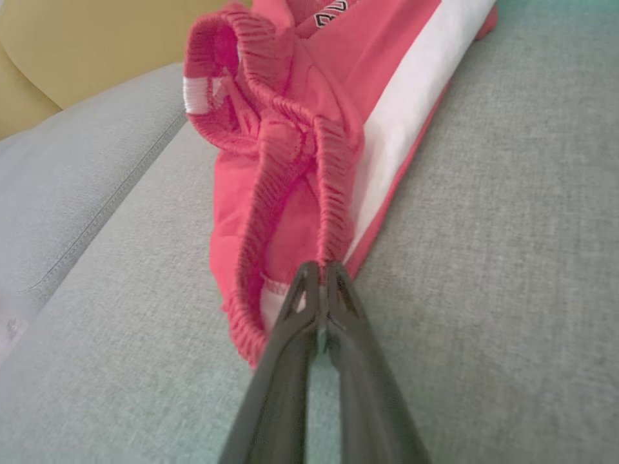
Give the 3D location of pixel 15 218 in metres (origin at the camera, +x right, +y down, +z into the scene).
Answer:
(-0.456, -0.021, 0.491)

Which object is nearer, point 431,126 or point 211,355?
point 211,355

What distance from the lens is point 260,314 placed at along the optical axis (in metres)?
0.118

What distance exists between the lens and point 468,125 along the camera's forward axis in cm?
13.8

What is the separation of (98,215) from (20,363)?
26.1cm

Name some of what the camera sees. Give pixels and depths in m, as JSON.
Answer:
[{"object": "waistband", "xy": [269, 213], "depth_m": 0.132}]

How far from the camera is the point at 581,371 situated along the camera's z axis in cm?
7.5

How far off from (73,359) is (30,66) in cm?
138.5

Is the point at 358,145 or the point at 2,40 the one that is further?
the point at 2,40

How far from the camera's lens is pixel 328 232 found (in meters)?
0.118

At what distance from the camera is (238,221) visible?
0.142m

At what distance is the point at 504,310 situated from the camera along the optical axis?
0.090 m

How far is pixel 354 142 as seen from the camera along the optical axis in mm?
141

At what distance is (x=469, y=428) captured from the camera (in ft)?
0.254

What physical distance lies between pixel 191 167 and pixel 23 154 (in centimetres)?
80.9

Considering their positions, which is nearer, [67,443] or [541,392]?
[541,392]

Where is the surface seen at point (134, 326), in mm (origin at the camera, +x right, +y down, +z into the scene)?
(-87, 47, 156)

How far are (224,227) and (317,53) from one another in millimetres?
116
